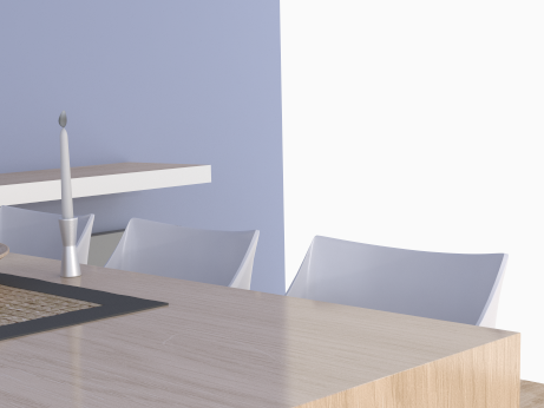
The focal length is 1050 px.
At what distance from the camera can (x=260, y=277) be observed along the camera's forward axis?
4613 millimetres

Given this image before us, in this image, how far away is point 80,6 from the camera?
3.83 metres

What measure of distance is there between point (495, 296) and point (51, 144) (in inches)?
89.6

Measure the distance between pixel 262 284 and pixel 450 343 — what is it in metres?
3.11

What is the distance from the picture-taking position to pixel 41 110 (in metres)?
3.72

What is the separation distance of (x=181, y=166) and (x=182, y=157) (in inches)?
22.8

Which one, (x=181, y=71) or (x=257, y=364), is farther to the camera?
(x=181, y=71)

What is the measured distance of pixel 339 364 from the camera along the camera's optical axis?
1.42 m

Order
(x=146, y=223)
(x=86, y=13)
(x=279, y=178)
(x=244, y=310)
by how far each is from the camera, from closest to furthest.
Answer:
(x=244, y=310) < (x=146, y=223) < (x=86, y=13) < (x=279, y=178)

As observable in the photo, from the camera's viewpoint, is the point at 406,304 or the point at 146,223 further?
the point at 146,223

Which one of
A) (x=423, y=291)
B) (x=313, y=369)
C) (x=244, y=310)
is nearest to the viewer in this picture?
(x=313, y=369)

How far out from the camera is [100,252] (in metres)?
3.85

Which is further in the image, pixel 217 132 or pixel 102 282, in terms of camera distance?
pixel 217 132

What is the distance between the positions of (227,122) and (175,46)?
1.37ft

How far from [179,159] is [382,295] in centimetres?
223

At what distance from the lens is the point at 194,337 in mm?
1593

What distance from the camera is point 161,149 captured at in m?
4.15

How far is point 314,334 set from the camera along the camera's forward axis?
1607 mm

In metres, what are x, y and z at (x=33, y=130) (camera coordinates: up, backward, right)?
(0.27, -3.70, -0.85)

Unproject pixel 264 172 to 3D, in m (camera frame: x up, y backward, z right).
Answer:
(0.14, -4.60, -0.03)

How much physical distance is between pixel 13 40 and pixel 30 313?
6.70 feet

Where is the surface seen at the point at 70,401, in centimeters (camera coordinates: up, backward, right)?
(-24, -126, -25)

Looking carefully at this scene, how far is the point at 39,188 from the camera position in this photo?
318 centimetres
